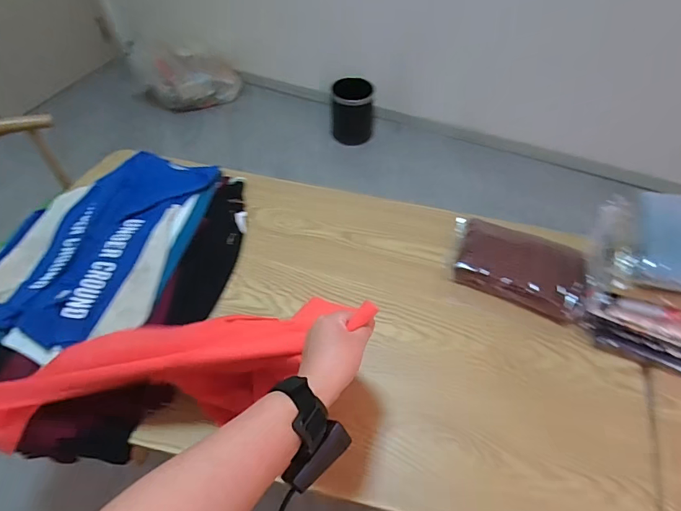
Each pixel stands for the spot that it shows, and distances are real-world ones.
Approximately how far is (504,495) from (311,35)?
2.547m

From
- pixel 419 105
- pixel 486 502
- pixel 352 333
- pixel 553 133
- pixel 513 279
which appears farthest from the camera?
pixel 419 105

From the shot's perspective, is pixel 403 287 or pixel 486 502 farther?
pixel 403 287

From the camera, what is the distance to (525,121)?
2.083 meters

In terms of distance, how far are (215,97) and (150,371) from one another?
2.233m

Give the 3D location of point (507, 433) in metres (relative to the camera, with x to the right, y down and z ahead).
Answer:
(0.260, 0.276, 0.627)

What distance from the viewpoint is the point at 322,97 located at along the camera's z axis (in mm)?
2525

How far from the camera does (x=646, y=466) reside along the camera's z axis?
0.591 m

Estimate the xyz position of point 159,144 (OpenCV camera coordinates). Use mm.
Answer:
(-1025, -630, 2416)

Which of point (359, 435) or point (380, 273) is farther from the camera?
point (380, 273)

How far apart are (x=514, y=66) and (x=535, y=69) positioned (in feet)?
0.448

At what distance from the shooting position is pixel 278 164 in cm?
223.8

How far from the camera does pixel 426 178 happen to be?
218.5cm

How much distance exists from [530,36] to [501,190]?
0.764 meters

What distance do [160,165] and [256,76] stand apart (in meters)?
1.916

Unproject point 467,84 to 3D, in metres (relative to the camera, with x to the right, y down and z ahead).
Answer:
(0.708, -0.946, 2.249)

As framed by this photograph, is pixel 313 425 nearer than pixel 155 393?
Yes

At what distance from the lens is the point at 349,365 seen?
16.33 inches

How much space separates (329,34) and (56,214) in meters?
2.067

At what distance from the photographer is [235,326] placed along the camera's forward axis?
642mm

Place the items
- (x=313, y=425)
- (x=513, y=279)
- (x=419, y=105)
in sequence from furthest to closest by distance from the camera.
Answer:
(x=419, y=105) → (x=513, y=279) → (x=313, y=425)

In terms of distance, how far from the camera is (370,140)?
223.3 cm

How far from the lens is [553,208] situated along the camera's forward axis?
2.058 m
